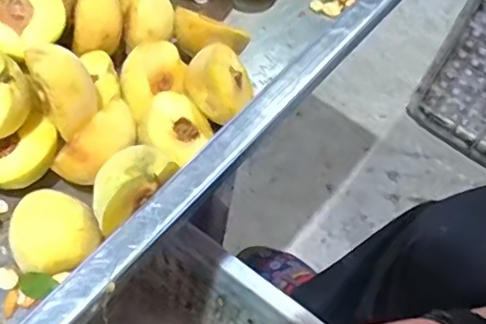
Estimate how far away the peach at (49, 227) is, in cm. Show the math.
Opposite edges: (7, 235), (101, 235)
True size ~ 5.8 cm
Size in the image = 101 - 7 = 94 px
Focal length ~ 580 px
Depth = focal length * true size / size in the image = 580 * 5.8 / 94 = 35.8 cm
